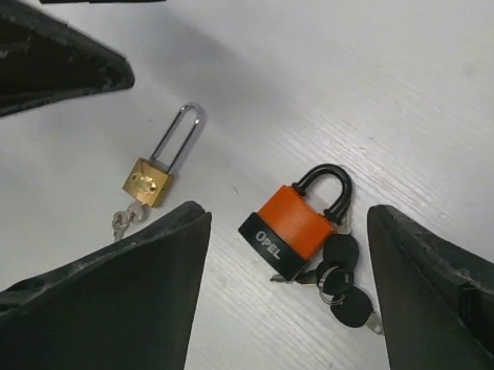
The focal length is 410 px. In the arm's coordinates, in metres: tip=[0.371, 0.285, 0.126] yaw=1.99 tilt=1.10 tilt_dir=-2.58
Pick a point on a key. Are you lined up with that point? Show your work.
Key: at (351, 308)
Where the gripper would land if lowered straight down: (338, 226)
Offset right in the image ≈ 0.007 m
Offset up in the image ≈ -0.047 m
Image right, in the arm's axes = (cos(yaw), sin(yaw)) = (cos(1.99), sin(1.99)) = (-0.407, 0.913)
Image up, in the arm's axes = (-sin(yaw), cos(yaw)) = (-0.913, -0.407)
Move = offset right × image right + offset up × image up = 0.007 × (-0.407, 0.913) + (-0.047) × (-0.913, -0.407) = (0.040, 0.026) m
Target = tip + move = (0.371, 0.285) + (0.040, 0.026) = (0.411, 0.311) m
Length of the move = √(0.040² + 0.026²) = 0.048 m
Lined up (within 0.02 m)? 0.048 ≥ 0.02, so no
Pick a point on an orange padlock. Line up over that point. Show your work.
Orange padlock: at (286, 231)
Where the gripper would land if lowered straight down: (338, 226)
Offset right in the image ≈ -0.029 m
Offset up in the image ≈ -0.003 m
Image right, in the arm's axes = (cos(yaw), sin(yaw)) = (cos(1.99), sin(1.99)) = (-0.407, 0.913)
Image up, in the arm's axes = (-sin(yaw), cos(yaw)) = (-0.913, -0.407)
Move = offset right × image right + offset up × image up = -0.029 × (-0.407, 0.913) + (-0.003) × (-0.913, -0.407) = (0.015, -0.025) m
Target = tip + move = (0.371, 0.285) + (0.015, -0.025) = (0.386, 0.260) m
Length of the move = √(0.015² + (-0.025)²) = 0.029 m
Lined up already (within 0.02 m)? 0.029 ≥ 0.02, so no
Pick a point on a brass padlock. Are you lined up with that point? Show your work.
Brass padlock: at (148, 182)
Where the gripper would land if lowered straight down: (338, 226)
Offset right in the image ≈ -0.134 m
Offset up in the image ≈ 0.031 m
Image right, in the arm's axes = (cos(yaw), sin(yaw)) = (cos(1.99), sin(1.99)) = (-0.407, 0.913)
Image up, in the arm's axes = (-sin(yaw), cos(yaw)) = (-0.913, -0.407)
Move = offset right × image right + offset up × image up = -0.134 × (-0.407, 0.913) + 0.031 × (-0.913, -0.407) = (0.026, -0.135) m
Target = tip + move = (0.371, 0.285) + (0.026, -0.135) = (0.397, 0.150) m
Length of the move = √(0.026² + (-0.135)²) = 0.137 m
Lined up (within 0.02 m)? 0.137 ≥ 0.02, so no
